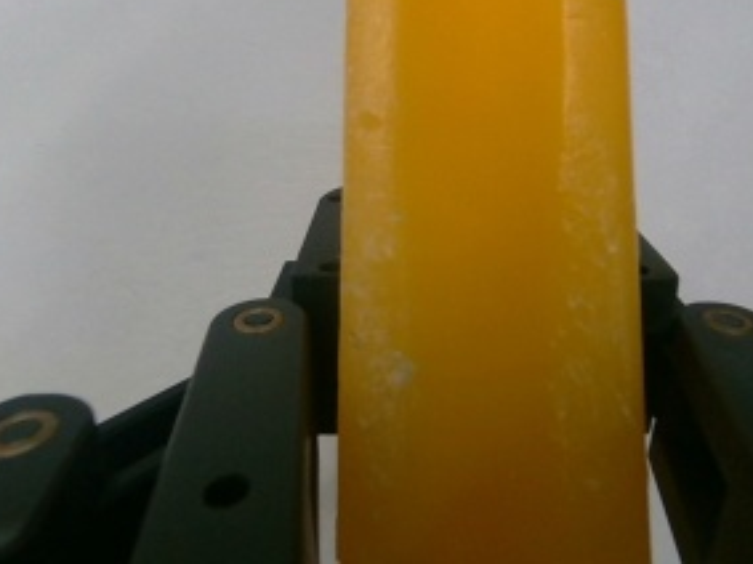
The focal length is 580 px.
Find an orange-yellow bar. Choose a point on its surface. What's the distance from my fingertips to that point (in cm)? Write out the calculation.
Where the fingertips would meet: pixel (448, 220), depth ≈ 10.8 cm
Orange-yellow bar: pixel (496, 466), depth ≈ 6.8 cm
Ahead = object depth − fingertip depth = 6.8 − 10.8 = -4.0 cm
Right of the fingertips ≈ 0.4 cm
Down from the fingertips ≈ 3.1 cm
Distance = √(ahead² + right² + down²) = √((-4.0)² + 0.4² + 3.1²) = 5.1 cm
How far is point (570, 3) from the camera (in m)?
0.08
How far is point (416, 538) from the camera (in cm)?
6.7
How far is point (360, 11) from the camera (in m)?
0.08
